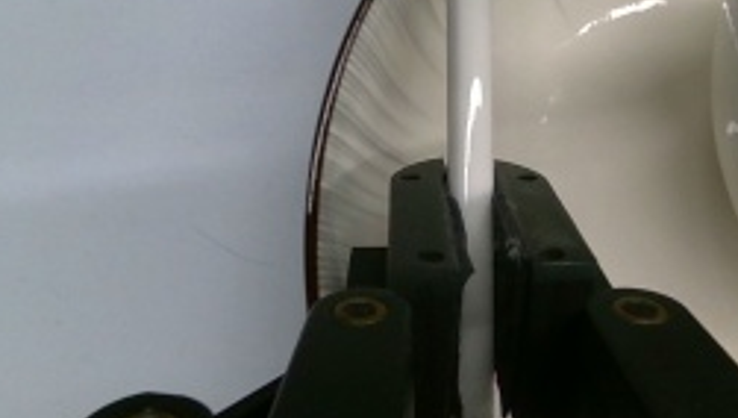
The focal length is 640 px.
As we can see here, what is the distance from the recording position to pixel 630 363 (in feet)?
0.205

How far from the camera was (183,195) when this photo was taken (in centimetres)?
12.4

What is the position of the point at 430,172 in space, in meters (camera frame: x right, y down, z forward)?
(0.010, -0.006, 0.101)

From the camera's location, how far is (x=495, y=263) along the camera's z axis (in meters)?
0.091

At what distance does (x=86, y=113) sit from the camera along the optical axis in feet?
0.413

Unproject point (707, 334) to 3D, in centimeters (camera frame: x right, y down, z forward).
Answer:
(3.7, 1.4, 6.6)

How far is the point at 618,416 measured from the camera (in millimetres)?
63

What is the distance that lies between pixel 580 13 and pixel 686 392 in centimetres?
9.1

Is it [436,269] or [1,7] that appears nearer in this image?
[436,269]

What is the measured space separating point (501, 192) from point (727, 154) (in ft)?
0.126

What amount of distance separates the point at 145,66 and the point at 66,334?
0.052 m

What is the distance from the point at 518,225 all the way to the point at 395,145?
0.024 meters

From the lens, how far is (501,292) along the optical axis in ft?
0.286

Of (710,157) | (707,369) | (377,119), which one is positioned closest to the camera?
(707,369)

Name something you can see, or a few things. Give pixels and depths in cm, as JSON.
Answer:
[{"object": "white ceramic spoon", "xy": [468, 83], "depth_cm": 9.9}]

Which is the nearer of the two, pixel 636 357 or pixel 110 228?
pixel 636 357

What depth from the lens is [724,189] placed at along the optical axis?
125 mm

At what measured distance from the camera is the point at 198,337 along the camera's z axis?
11.9cm
